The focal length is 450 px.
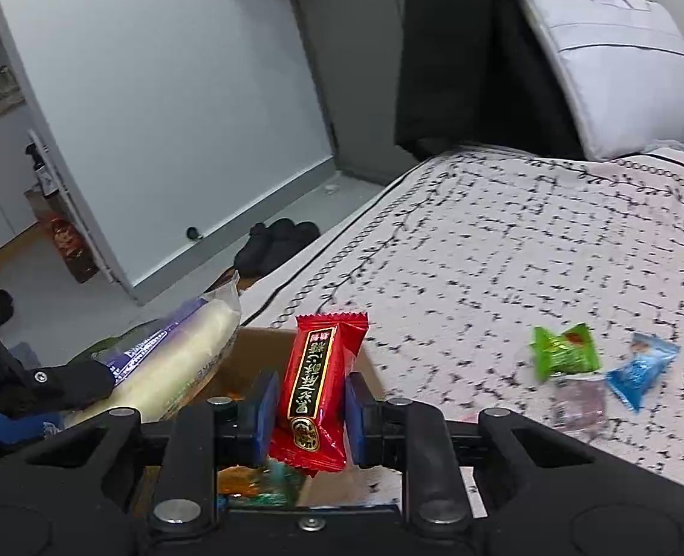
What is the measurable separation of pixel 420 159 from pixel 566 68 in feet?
1.075

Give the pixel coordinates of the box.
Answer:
[256, 352]

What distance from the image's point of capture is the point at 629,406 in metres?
0.293

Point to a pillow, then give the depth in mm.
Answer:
[613, 74], 504 mm

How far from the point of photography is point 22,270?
1782mm

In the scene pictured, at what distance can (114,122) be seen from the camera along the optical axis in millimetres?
1115

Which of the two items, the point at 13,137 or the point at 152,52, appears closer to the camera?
the point at 152,52

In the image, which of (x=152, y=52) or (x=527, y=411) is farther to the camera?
(x=152, y=52)

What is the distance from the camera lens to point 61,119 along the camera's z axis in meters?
1.003

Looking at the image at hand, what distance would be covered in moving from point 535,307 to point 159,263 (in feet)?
4.078

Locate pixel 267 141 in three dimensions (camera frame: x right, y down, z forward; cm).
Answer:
(-25.6, -47.5, 150.9)

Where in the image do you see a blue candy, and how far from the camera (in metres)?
(640, 367), 0.287 metres

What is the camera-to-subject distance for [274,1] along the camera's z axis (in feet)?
4.316

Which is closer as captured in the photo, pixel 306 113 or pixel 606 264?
pixel 606 264

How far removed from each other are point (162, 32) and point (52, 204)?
78.3cm

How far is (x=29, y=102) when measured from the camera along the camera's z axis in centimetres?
97.9

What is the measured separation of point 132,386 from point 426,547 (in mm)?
156

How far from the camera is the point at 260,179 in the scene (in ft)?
5.050

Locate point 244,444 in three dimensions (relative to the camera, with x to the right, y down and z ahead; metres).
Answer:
(-0.021, 0.036, 0.090)

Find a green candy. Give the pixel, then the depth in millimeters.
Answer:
[565,352], 331 millimeters

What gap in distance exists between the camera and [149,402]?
171 mm

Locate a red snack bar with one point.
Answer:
[320,388]

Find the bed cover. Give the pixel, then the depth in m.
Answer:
(540, 249), 0.456 m
